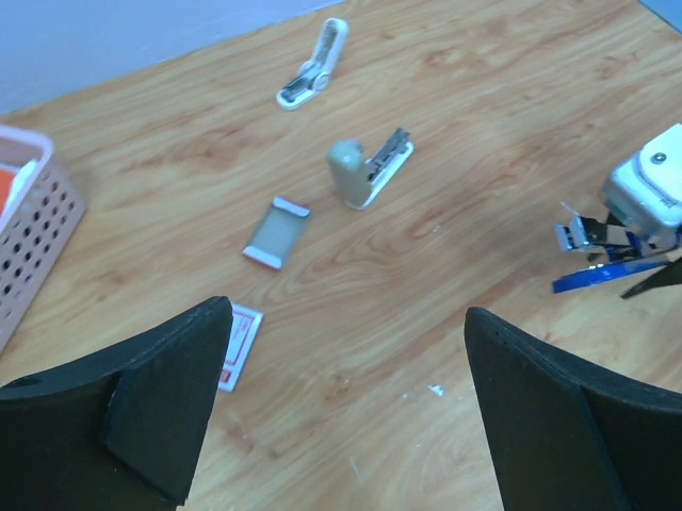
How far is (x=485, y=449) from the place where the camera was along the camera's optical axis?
1.116 ft

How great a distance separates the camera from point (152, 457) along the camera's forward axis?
9.3 cm

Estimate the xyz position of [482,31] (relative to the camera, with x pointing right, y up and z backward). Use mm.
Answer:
(186, 315, -569)

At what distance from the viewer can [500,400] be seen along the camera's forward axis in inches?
4.40

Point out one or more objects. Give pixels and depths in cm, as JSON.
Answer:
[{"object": "pink plastic basket", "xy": [37, 229], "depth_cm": 33.9}]

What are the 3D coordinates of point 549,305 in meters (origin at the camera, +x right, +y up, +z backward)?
(0.195, -0.044, -0.401)

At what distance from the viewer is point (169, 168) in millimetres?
431

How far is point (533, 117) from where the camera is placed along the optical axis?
19.95 inches

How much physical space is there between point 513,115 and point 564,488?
50.6 cm

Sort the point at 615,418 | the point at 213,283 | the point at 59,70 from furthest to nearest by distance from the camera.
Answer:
the point at 59,70
the point at 213,283
the point at 615,418

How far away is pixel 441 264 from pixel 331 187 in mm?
138

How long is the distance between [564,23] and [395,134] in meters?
0.368

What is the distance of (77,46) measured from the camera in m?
0.431

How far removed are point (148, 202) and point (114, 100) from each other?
0.482ft

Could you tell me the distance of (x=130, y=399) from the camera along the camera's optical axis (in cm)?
8.3

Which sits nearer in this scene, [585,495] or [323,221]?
[585,495]

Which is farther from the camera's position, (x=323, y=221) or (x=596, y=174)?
(x=596, y=174)

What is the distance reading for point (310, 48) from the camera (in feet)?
1.723
